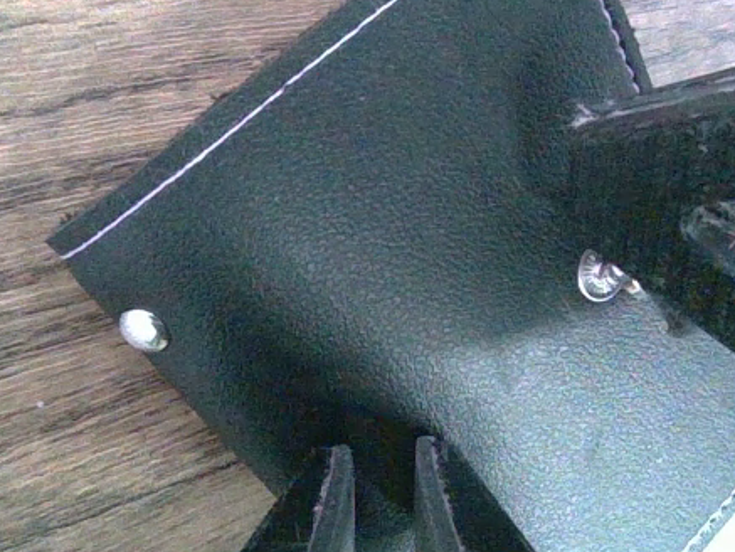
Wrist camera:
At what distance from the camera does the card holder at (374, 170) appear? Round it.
3in
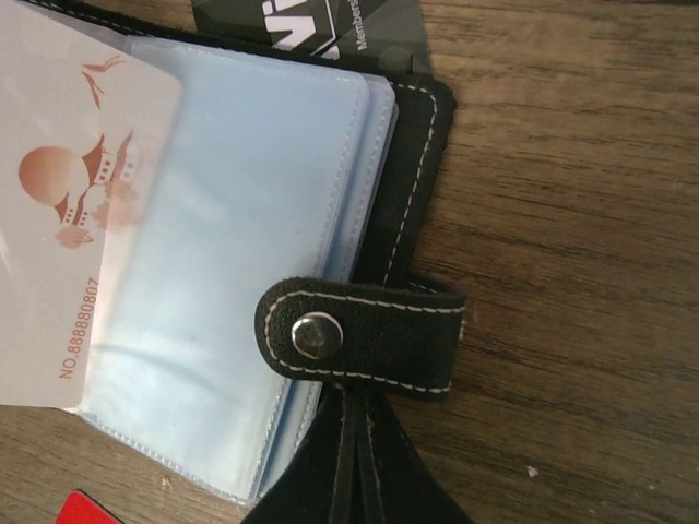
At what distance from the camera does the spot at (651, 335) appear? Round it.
3in
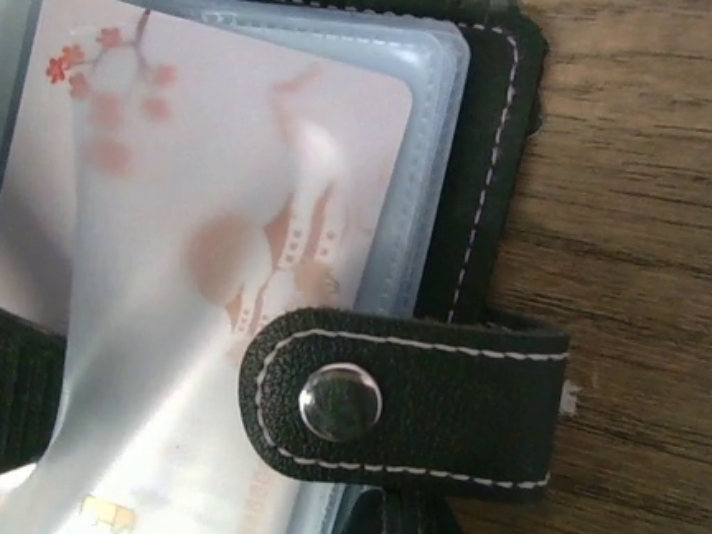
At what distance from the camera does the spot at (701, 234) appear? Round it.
3in
